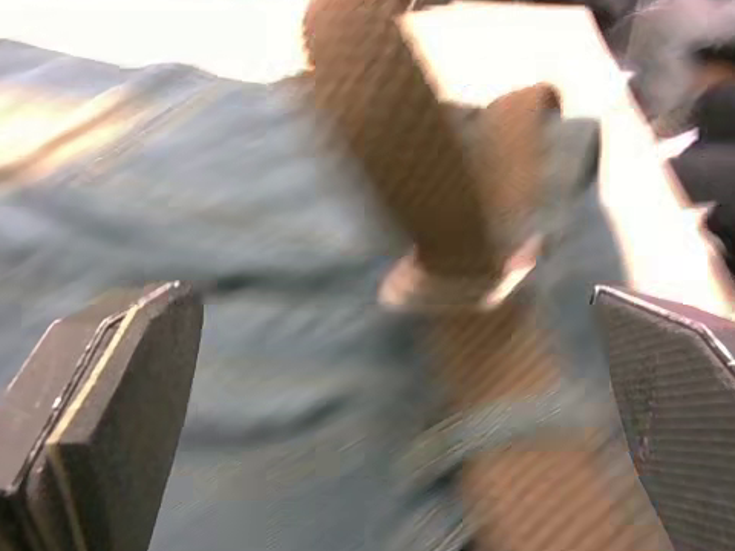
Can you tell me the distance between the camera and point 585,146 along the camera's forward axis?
10.89 inches

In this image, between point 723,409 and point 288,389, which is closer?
point 723,409

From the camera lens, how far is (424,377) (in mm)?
196

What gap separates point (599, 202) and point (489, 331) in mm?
96

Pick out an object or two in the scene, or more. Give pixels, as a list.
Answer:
- braided belt (403,166)

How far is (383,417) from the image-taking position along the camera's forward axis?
0.609 feet

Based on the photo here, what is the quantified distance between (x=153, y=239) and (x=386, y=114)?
0.469 ft

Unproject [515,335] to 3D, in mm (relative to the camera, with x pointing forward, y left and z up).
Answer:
(194, -47, -19)

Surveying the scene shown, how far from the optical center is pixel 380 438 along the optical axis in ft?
0.590

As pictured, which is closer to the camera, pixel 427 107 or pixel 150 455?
pixel 150 455

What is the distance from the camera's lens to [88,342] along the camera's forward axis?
0.072 meters

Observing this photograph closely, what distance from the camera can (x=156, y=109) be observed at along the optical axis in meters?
0.349

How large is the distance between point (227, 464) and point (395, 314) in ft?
0.257

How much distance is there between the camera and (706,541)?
2.91 inches

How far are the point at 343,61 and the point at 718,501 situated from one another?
4.38 inches

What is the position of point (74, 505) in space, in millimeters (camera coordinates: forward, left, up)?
(62, 31, -24)

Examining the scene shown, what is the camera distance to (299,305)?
0.724ft
